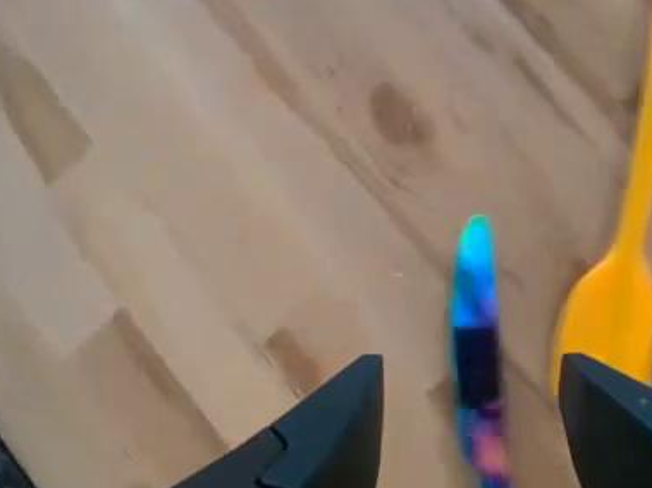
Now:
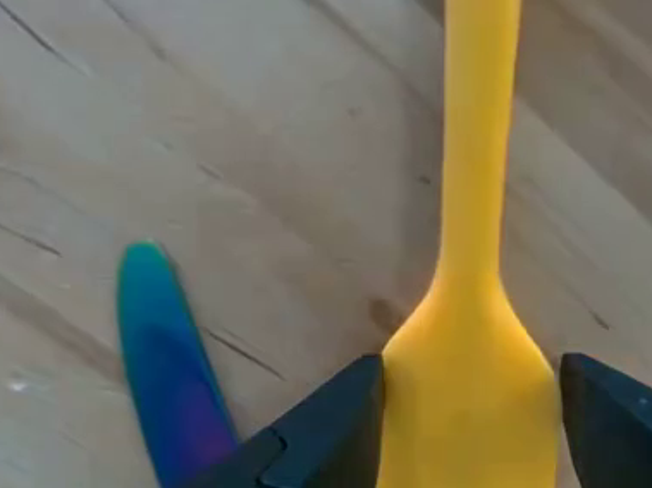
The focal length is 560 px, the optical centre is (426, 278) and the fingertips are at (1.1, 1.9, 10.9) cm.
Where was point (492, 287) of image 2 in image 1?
[639, 261]
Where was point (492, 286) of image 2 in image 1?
[639, 260]
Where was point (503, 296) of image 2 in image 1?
[644, 266]
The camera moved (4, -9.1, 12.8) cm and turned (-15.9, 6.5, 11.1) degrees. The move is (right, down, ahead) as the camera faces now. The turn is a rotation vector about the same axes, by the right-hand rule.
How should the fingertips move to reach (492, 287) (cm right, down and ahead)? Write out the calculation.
In image 1: (639, 261)
Lens distortion: small
With the camera's turn undone = (639, 261) rotated by (15.9, -6.5, -11.1) degrees = (556, 68)
Shift in y = 68 - 287 = -219 px
Pixels from centre = 68 - 278 = -210 px
Depth = (focal length * move down - pixels from centre * move ahead) / shift = (560 * (-9.1) - (-210) * 12.8) / (-219) = (-5096 - (-2688)) / (-219) = -2408 / (-219) = 11.0 cm
Right of the camera = (x - centre x) * depth / focal length = (492 - 426) * 11.0 / 560 = 1.3 cm
Down from the camera = (y - centre y) * depth / focal length = (287 - 278) * 11.0 / 560 = 0.2 cm
Offset = (right, down, depth) - fingertips = (1.3, 0.2, 11.0) - (1.1, 1.9, 10.9) = (0.2, -1.7, 0.1) cm
If I closed now, would that point be between the fingertips? maybe
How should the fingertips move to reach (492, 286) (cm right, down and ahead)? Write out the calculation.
In image 1: (639, 260)
Lens distortion: small
With the camera's turn undone = (639, 260) rotated by (15.9, -6.5, -11.1) degrees = (556, 67)
Shift in y = 67 - 286 = -219 px
Pixels from centre = 67 - 278 = -211 px
Depth = (focal length * move down - pixels from centre * move ahead) / shift = (560 * (-9.1) - (-211) * 12.8) / (-219) = (-5096 - (-2700.8)) / (-219) = -2395.2 / (-219) = 10.9 cm
Right of the camera = (x - centre x) * depth / focal length = (492 - 426) * 10.9 / 560 = 1.3 cm
Down from the camera = (y - centre y) * depth / focal length = (286 - 278) * 10.9 / 560 = 0.2 cm
Offset = (right, down, depth) - fingertips = (1.3, 0.2, 10.9) - (1.1, 1.9, 10.9) = (0.2, -1.7, 0.0) cm
If I closed now, would that point be between the fingertips? maybe
